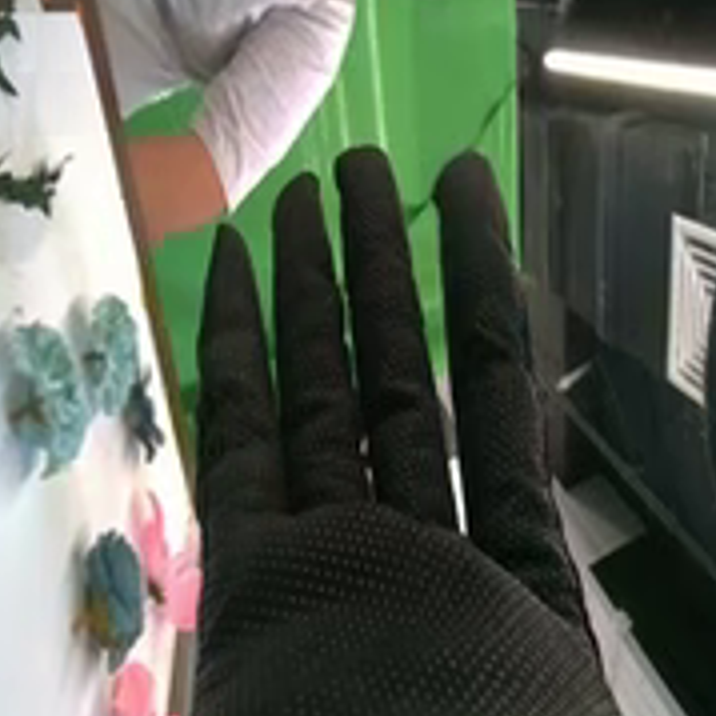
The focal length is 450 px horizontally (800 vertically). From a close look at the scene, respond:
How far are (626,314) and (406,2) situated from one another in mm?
1164

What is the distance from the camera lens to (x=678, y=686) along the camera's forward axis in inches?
73.22

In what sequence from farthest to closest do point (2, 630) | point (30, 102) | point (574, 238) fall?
point (574, 238) > point (30, 102) > point (2, 630)

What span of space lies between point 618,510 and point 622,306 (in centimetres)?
77.6

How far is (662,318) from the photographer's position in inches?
63.25

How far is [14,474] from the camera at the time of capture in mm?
208

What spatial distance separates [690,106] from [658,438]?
79.4cm

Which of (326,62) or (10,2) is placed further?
(326,62)

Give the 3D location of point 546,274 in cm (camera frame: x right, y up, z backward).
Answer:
(83.4, 21.1, -199.2)

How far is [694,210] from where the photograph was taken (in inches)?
56.86

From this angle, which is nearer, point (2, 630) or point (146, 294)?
point (2, 630)

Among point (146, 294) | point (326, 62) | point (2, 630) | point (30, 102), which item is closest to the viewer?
point (2, 630)

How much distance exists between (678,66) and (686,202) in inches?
10.36

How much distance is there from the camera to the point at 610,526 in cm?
220.0

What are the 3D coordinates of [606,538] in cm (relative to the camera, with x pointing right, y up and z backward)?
(119.6, -48.7, -218.4)

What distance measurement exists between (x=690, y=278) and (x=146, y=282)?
5.576ft

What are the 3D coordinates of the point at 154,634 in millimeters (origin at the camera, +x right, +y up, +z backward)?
(-151, -115, -338)

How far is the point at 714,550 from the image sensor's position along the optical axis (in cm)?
177.5

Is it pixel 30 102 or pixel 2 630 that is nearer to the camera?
pixel 2 630

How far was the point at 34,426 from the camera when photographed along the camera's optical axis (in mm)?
213

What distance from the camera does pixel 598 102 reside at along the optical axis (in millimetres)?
1654

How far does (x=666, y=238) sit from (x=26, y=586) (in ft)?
5.965

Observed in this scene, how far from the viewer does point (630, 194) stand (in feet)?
5.265
